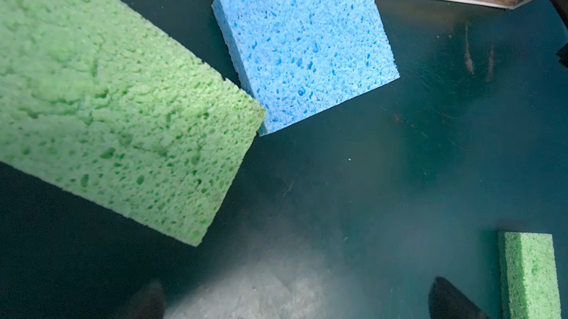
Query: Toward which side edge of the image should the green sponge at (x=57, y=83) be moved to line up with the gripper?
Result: right
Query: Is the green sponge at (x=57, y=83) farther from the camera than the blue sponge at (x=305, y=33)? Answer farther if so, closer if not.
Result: closer
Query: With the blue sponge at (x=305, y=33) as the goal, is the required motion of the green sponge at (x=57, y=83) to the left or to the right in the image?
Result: right
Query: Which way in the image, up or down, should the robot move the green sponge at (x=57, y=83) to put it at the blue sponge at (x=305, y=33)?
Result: up
